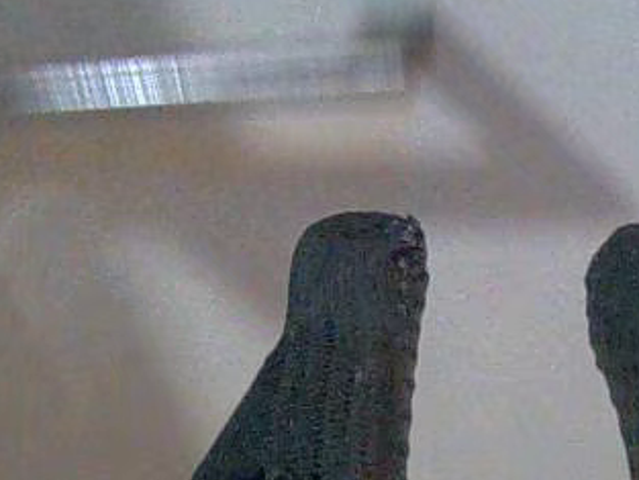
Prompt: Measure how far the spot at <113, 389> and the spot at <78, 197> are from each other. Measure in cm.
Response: about 10.1 centimeters

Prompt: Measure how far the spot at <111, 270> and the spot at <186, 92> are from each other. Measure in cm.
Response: about 9.5 centimeters

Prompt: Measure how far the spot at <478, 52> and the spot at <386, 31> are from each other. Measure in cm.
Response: about 2.3 centimeters

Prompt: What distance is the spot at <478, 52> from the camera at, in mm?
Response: about 200 millimeters

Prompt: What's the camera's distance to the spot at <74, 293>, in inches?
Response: about 12.4 inches

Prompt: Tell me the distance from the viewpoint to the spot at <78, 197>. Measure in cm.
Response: about 27.8 centimeters

